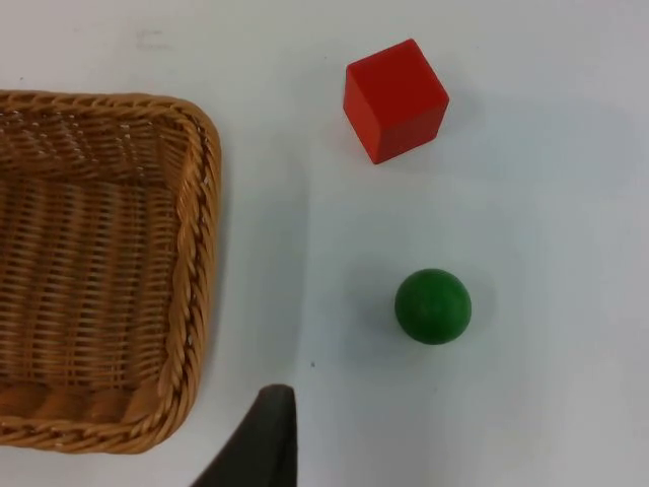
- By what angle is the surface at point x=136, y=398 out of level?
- 61 degrees.
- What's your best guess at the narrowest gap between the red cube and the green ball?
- 8.5 cm.
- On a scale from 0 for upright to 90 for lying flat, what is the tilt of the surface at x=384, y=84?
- 90 degrees.
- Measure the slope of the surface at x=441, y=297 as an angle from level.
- 5 degrees.
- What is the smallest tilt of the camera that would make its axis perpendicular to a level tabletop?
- 22 degrees.
